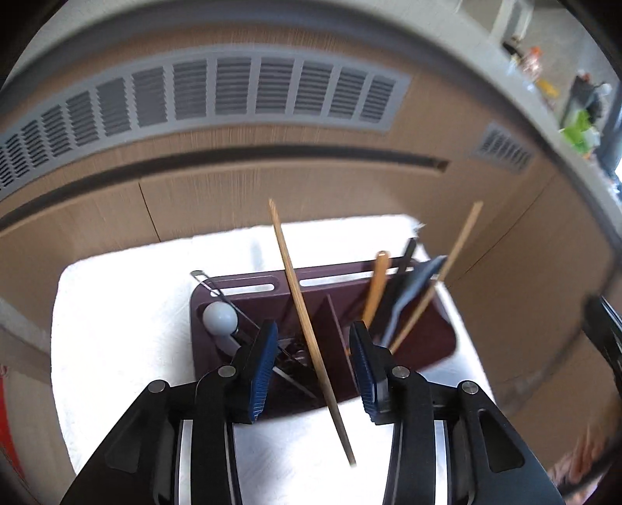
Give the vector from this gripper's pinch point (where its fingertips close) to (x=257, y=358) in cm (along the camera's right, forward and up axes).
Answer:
(-2.1, -4.3, -0.3)

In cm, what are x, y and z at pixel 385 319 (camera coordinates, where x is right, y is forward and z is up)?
(5.8, 17.9, -4.5)

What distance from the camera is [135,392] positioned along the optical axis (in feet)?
0.56

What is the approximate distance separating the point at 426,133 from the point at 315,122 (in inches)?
6.02

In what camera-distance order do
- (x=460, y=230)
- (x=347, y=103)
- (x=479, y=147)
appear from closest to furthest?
(x=347, y=103)
(x=479, y=147)
(x=460, y=230)

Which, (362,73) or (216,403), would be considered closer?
(216,403)

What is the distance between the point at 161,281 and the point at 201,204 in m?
0.11

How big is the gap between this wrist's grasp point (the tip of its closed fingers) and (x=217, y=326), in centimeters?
6.3

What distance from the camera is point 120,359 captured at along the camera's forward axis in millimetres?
182

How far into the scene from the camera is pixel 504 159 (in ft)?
1.08

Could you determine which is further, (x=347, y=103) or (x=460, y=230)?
(x=460, y=230)

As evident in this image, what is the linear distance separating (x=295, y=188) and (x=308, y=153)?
0.05m

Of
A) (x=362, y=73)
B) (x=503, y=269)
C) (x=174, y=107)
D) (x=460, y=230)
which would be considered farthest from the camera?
(x=503, y=269)

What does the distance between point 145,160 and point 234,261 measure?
0.16 metres

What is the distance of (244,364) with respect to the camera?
0.08 meters

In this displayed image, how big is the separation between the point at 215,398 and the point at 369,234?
1.097 ft

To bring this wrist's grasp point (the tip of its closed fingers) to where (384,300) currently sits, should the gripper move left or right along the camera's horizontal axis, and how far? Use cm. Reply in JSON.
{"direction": "right", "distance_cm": 5.6}

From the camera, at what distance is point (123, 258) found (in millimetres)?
248

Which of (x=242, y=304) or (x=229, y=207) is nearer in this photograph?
(x=242, y=304)

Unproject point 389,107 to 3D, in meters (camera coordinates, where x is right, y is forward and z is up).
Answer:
(0.083, 0.208, 0.167)

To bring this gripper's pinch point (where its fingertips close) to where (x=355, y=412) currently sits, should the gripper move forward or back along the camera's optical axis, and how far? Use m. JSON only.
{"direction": "forward", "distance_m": 0.082}

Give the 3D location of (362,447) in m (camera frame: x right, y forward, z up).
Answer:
(0.052, 0.190, -0.192)

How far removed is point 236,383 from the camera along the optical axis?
7.4 cm

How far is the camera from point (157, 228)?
0.803 feet

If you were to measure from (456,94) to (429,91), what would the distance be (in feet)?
0.16

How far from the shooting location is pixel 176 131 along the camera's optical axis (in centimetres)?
16.3

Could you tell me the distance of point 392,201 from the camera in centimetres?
34.9
